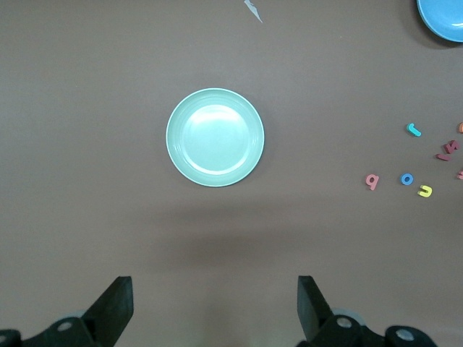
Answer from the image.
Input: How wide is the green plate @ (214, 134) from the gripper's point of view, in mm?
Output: About 196 millimetres
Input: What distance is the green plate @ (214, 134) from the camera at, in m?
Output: About 0.585 metres
